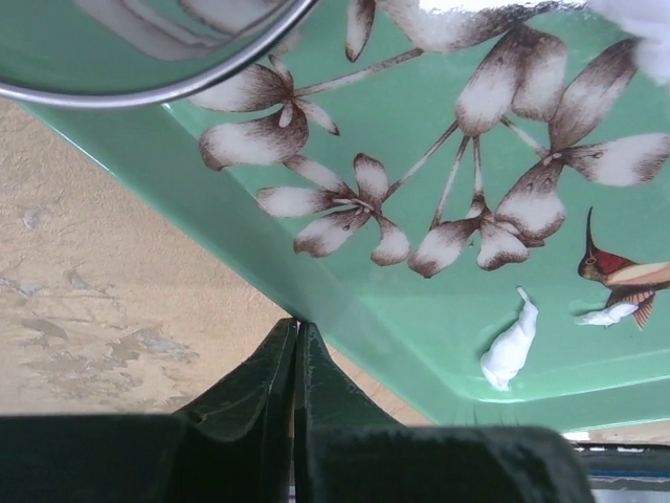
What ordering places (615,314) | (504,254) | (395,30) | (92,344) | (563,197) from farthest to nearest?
(92,344) > (615,314) > (504,254) > (563,197) > (395,30)

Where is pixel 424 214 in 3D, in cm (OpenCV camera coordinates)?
(2.6, -1.1, 13.0)

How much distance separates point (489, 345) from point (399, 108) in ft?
0.420

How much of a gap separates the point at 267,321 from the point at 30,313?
0.100 m

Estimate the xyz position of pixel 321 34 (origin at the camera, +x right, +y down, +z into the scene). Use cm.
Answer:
(-0.3, -4.3, 9.0)

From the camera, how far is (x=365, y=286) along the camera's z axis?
0.161 metres

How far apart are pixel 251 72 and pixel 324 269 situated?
0.237 feet

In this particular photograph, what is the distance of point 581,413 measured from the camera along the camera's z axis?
0.234 meters

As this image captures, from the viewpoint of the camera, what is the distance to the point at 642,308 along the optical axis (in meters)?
0.168

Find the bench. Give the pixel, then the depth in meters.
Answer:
(29, 263), 0.155 meters

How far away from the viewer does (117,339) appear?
201mm

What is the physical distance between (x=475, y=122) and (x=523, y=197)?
31 mm

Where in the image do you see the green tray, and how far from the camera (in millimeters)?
[668, 357], 201 millimeters

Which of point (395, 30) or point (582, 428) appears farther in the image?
point (582, 428)

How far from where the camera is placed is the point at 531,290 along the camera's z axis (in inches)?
6.30

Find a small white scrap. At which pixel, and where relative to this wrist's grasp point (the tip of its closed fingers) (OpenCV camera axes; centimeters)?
(511, 349), offset (8.4, 1.5, 3.8)

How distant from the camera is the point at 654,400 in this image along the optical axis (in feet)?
0.722

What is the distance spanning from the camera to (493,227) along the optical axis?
0.134 meters

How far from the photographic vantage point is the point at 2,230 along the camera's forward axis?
14.1 centimetres

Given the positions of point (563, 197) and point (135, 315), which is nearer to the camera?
point (563, 197)
